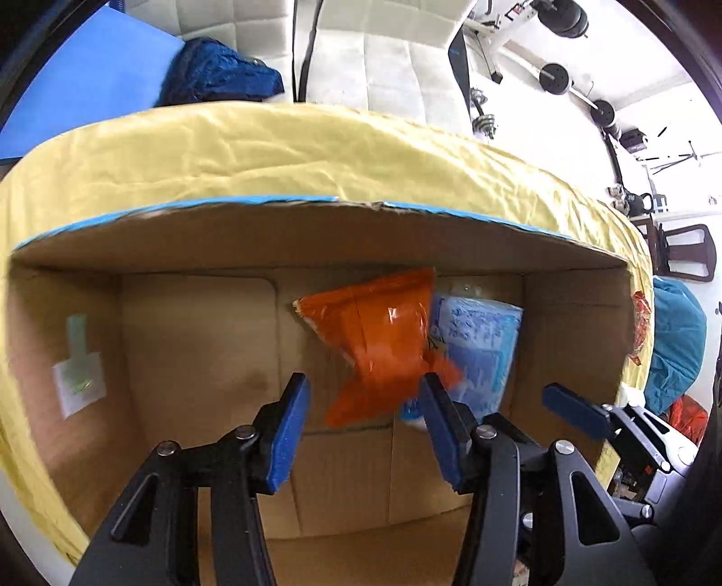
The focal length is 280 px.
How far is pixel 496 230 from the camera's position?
8.7 centimetres

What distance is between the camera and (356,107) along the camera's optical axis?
481mm

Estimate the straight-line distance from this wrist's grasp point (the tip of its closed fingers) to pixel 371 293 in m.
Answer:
0.048

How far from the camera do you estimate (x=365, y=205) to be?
0.070 meters

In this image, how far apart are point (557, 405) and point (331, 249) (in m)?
0.161

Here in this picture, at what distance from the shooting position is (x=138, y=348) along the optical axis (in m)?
0.142

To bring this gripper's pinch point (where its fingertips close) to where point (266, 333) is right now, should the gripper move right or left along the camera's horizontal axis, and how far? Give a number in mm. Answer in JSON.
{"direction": "left", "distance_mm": 60}

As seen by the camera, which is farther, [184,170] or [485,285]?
[485,285]

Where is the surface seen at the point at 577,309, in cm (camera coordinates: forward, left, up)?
(15.4, -15.4, -0.3)

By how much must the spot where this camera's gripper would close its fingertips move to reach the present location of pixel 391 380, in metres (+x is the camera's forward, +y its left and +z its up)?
(0.009, -0.015, -0.004)

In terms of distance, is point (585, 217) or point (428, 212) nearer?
point (428, 212)

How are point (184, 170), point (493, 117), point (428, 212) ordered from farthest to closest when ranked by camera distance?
point (493, 117)
point (184, 170)
point (428, 212)

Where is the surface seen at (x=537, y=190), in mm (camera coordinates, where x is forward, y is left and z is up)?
(215, -172, 113)

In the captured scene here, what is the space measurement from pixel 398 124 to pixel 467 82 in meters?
1.168

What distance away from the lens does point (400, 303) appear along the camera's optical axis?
0.148 metres

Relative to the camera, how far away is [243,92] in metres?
0.387

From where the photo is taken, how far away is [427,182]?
18.3 centimetres

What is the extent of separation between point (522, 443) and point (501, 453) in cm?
1.7

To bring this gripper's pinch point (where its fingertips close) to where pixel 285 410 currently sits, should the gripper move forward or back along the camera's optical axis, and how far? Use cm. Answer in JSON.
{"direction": "back", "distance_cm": 3.7}

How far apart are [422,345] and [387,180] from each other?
4.46 inches

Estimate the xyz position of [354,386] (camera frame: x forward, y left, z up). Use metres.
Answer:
(0.146, 0.004, -0.044)

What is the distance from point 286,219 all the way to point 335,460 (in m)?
0.178

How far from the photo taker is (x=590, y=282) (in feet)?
0.463

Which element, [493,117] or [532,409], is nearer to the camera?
[532,409]

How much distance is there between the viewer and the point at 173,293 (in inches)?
5.80

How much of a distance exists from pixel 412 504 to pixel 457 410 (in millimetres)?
183

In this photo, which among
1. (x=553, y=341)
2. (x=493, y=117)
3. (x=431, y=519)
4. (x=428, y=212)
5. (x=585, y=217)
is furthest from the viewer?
(x=493, y=117)
